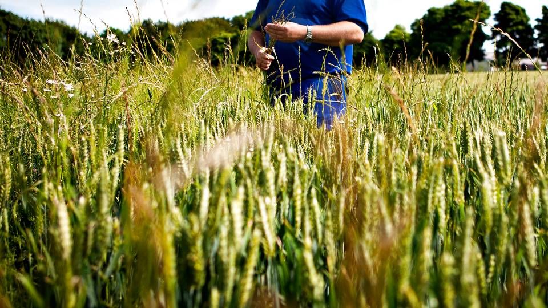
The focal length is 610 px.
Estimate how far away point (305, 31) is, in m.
2.96
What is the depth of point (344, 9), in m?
3.12
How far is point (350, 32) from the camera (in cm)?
307.8
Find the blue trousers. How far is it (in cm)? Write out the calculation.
Location: (318, 96)
Edges: (270, 89), (346, 101)
Size in the image = sqrt((346 - 270)^2 + (101 - 89)^2) = 77 px
Real size ≈ 40.0 cm
Distance from the camera = focal length * real size / size in the image = 610 * 40.0 / 77 = 316.9 cm
